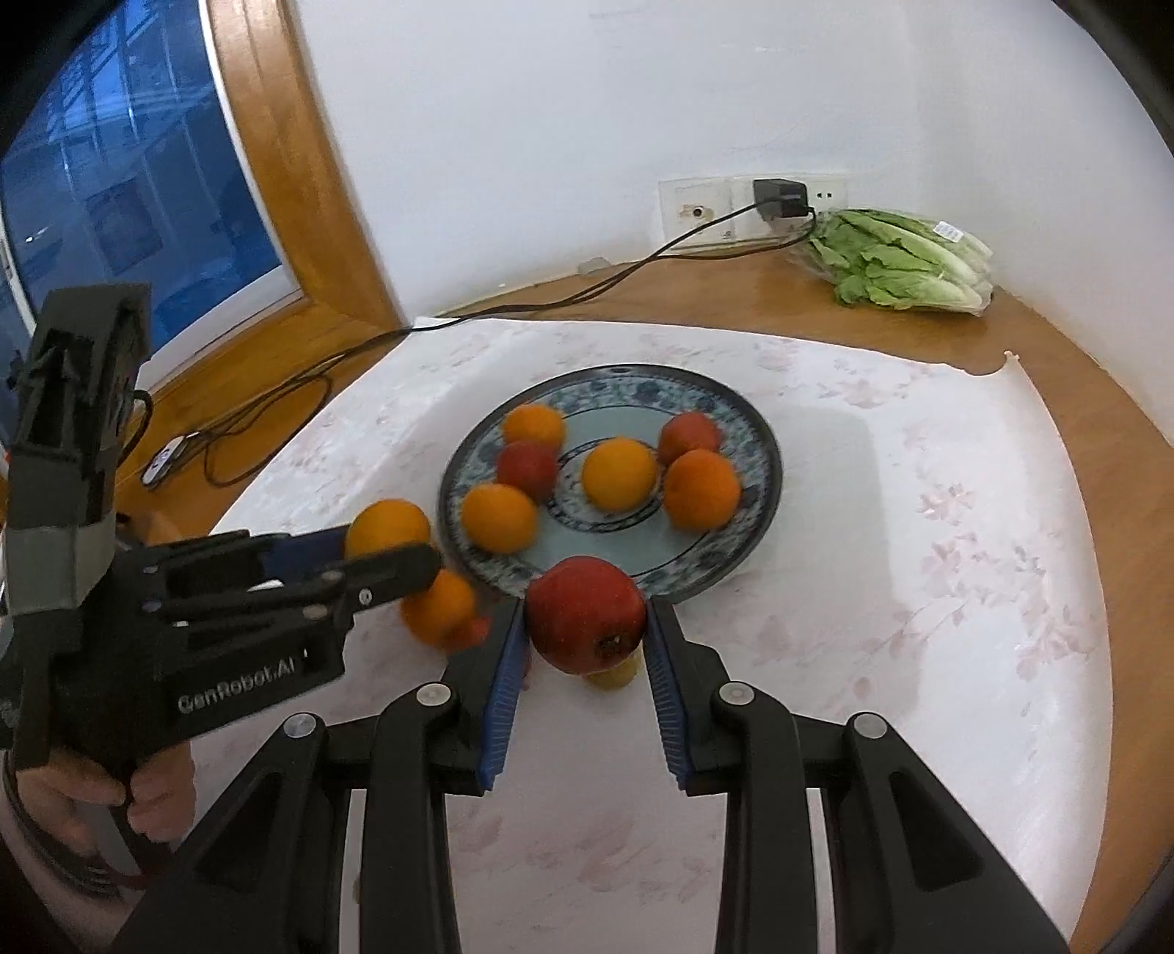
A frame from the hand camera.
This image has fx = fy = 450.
depth to the blue patterned plate ... 21 centimetres.
nearer of the red apple and the wall socket ... The red apple.
breadth of the red apple ... 3 centimetres.
